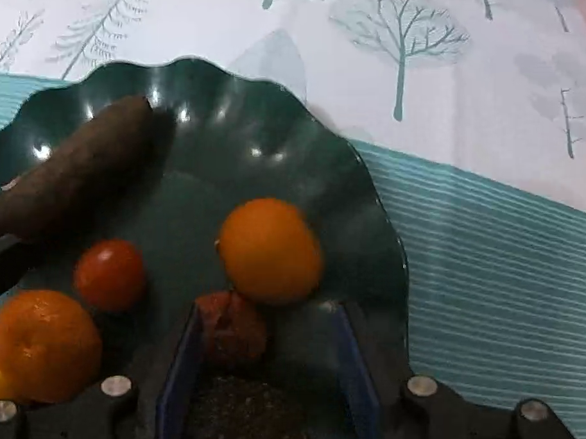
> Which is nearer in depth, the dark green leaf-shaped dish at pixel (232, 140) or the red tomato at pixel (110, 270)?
red tomato
